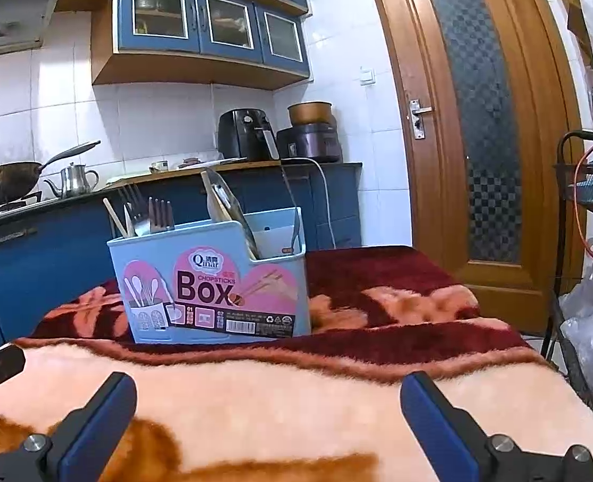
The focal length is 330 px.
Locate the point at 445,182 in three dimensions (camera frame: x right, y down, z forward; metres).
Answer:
(0.652, -0.266, 1.310)

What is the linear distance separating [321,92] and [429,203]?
0.85 m

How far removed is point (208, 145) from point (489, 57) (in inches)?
55.22

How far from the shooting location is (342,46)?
1.53m

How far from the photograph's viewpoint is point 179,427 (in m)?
0.17

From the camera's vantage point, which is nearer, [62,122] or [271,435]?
[271,435]

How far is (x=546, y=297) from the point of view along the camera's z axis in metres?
1.11

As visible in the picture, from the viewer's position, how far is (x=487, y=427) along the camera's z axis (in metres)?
0.14

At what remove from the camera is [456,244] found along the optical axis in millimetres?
1337

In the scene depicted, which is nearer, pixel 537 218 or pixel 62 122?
pixel 62 122

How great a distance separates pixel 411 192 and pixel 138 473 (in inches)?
58.87

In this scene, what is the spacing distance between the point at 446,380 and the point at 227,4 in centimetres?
166.3

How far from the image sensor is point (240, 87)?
169.9cm

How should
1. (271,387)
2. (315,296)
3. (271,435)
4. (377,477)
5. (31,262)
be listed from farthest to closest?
(31,262) → (315,296) → (271,387) → (271,435) → (377,477)

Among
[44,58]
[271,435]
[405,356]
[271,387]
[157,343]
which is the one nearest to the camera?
[271,435]

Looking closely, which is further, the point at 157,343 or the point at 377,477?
the point at 157,343

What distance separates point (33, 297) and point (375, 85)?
164.5cm

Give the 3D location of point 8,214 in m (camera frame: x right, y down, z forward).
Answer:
(-0.662, -0.089, 0.540)

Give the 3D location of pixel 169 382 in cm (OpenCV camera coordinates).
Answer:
(-9.6, 10.6, 21.7)

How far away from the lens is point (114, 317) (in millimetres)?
364

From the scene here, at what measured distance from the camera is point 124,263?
28.4 centimetres

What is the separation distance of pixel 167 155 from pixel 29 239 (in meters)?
0.89

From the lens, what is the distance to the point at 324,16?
1528mm
